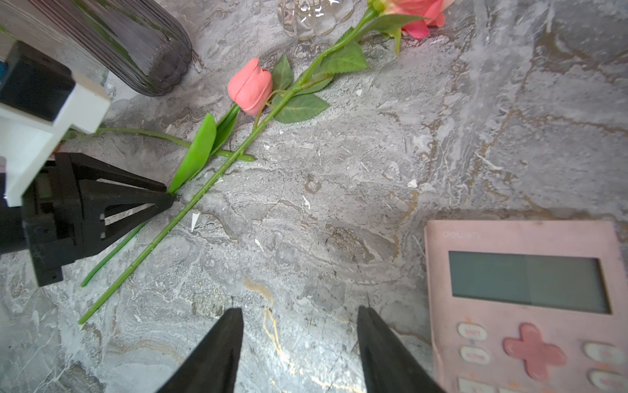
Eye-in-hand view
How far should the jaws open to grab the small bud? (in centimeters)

about 4.2 cm

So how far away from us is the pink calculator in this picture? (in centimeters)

about 11.1 cm

